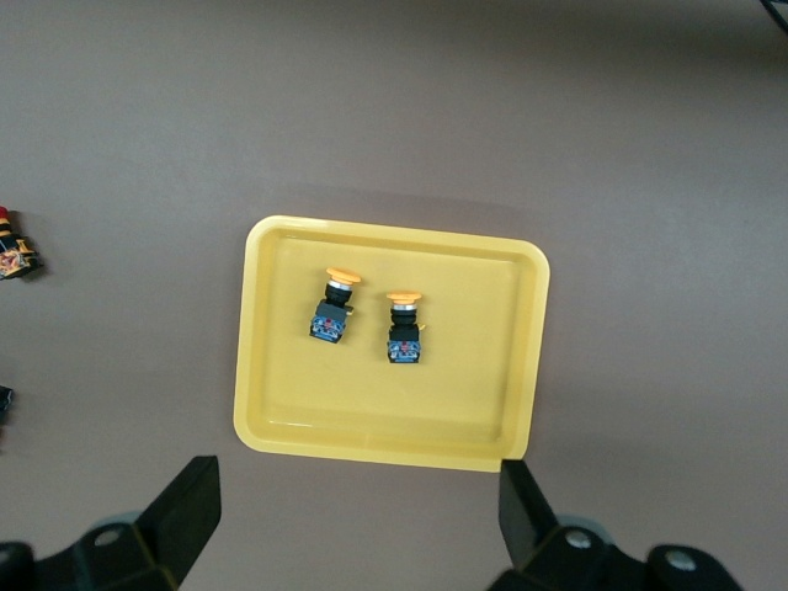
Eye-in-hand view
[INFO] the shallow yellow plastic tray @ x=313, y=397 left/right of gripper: left
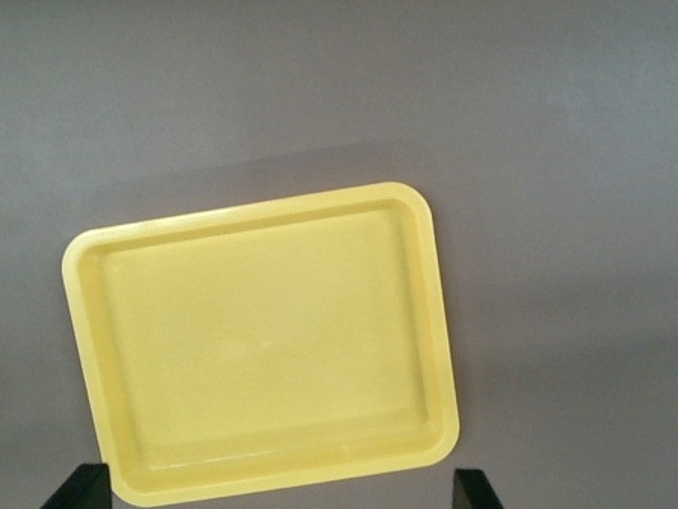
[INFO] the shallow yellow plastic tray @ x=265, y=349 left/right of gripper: left
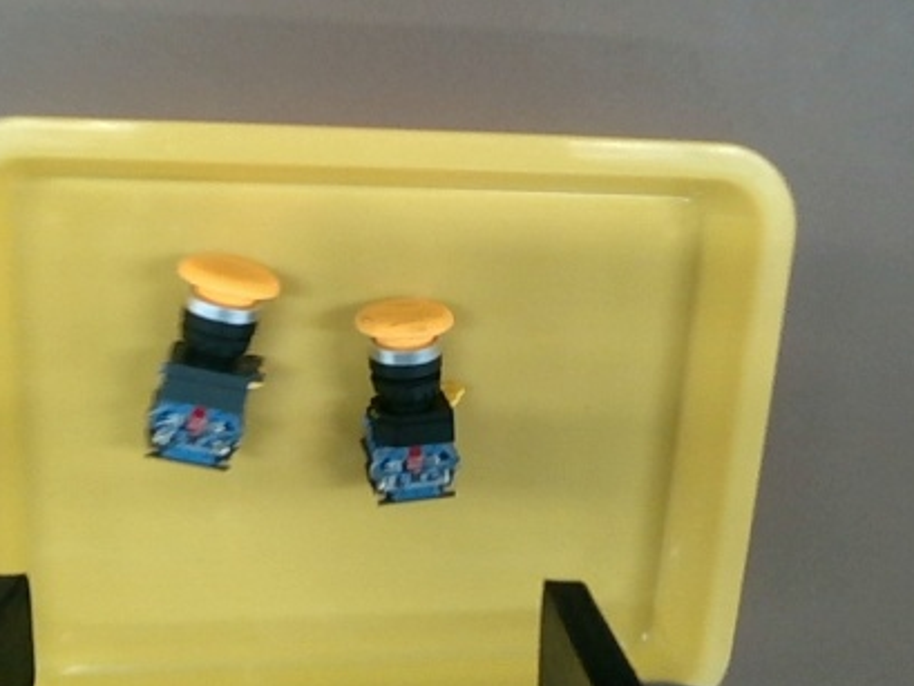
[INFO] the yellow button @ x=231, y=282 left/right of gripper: left
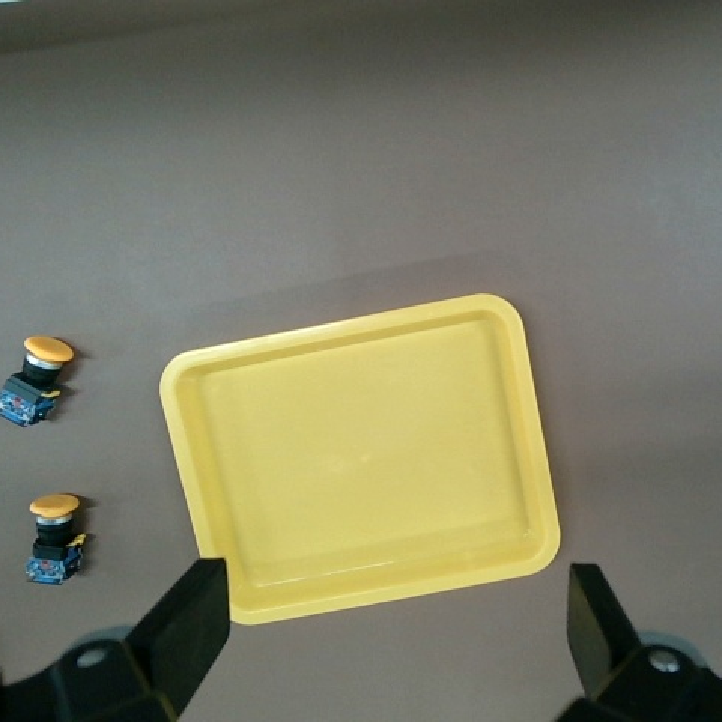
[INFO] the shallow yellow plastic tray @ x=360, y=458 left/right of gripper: left
